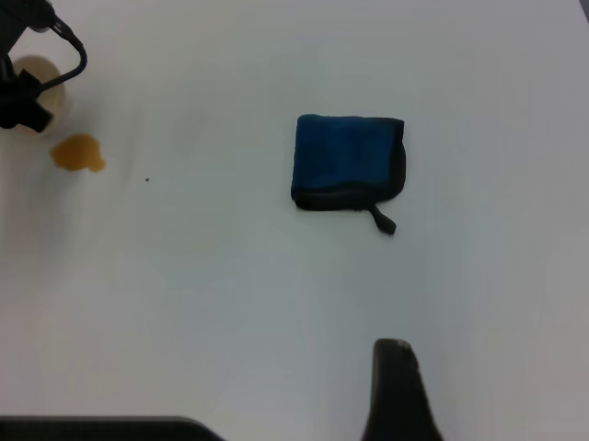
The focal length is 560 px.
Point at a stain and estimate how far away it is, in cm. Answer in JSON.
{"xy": [78, 152], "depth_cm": 61.6}
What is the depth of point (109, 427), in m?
0.46
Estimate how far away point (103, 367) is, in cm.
48.8
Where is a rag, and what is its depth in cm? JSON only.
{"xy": [345, 161], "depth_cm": 56.7}
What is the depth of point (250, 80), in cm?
66.0
